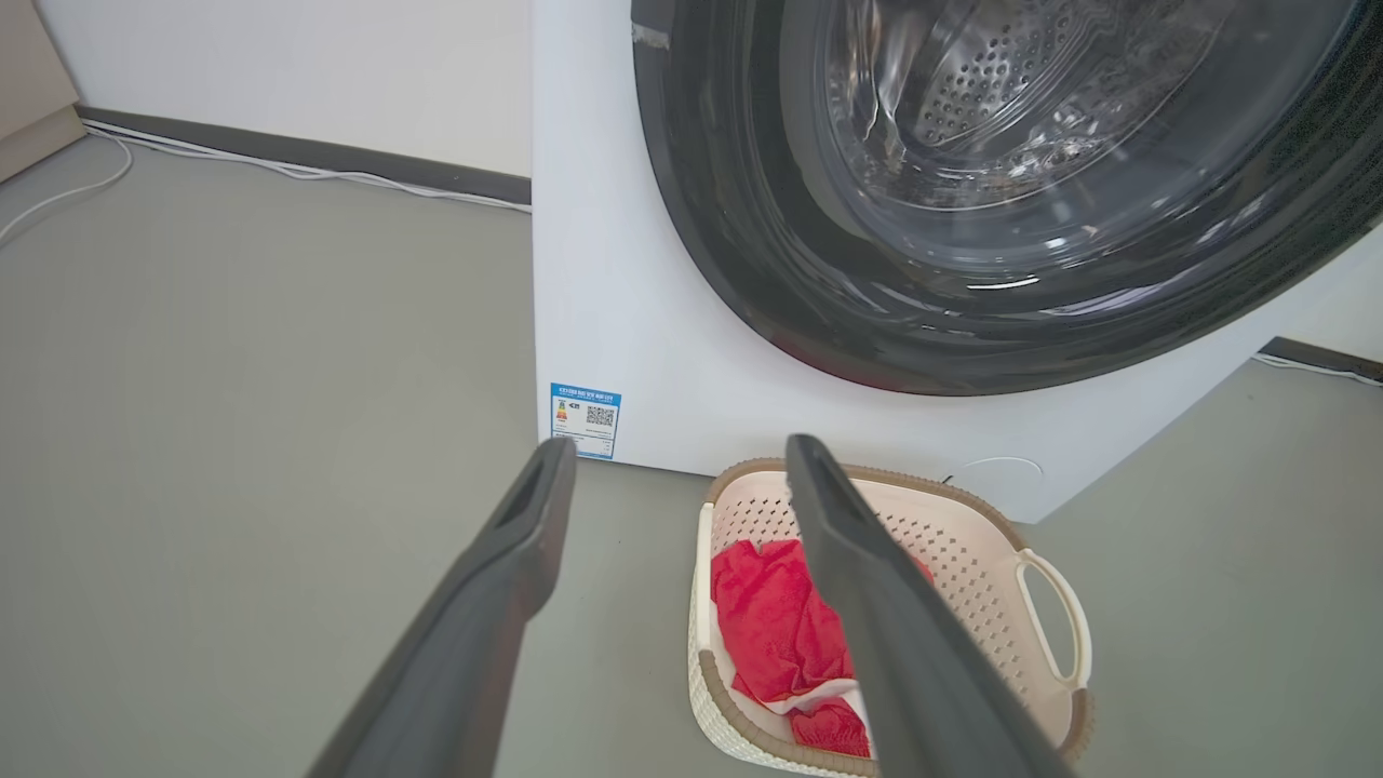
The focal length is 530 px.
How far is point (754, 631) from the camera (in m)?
0.459
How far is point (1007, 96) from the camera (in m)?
0.344
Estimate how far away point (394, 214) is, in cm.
85.9
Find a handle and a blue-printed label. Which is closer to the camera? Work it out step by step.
Handle: at (1030, 560), depth: about 43.9 cm
Blue-printed label: at (583, 406), depth: about 52.9 cm
Compare the depths: 43.9 < 52.9
Closer: handle
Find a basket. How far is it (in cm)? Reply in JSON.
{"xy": [943, 522], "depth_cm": 49.0}
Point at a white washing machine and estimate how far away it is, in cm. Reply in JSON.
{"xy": [934, 228], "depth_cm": 38.5}
